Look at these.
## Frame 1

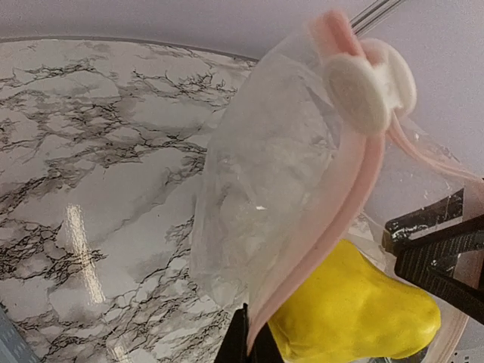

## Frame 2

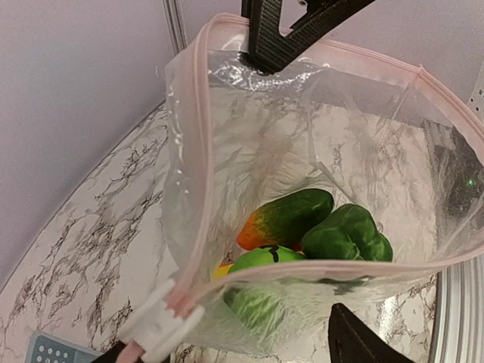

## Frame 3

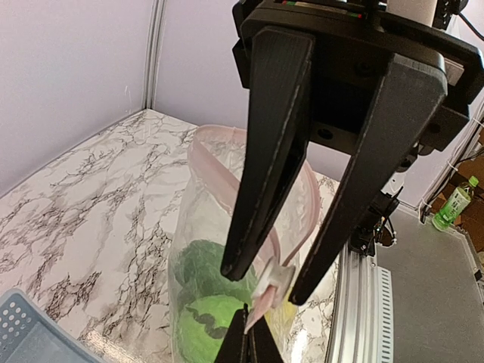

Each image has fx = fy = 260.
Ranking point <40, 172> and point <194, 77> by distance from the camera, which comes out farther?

point <194, 77>

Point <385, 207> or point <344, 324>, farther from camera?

point <385, 207>

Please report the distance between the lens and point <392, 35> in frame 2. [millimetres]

around 453 mm

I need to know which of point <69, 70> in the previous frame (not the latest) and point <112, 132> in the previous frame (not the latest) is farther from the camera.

point <112, 132> in the previous frame (not the latest)

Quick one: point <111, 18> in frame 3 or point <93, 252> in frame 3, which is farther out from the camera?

point <111, 18> in frame 3

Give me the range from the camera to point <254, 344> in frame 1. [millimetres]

around 68 mm

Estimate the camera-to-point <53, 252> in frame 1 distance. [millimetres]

around 195 mm

